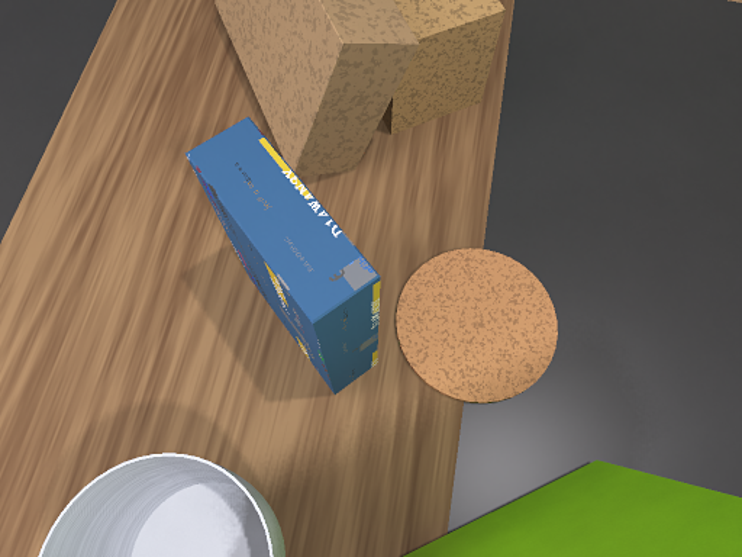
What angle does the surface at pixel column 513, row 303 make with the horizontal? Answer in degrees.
0
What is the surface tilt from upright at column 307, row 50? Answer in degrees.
22
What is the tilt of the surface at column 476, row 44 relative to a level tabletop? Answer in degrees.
90
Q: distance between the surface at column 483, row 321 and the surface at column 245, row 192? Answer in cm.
16.9
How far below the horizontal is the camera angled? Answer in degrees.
68
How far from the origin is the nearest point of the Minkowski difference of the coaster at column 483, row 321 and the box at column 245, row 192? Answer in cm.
1.6
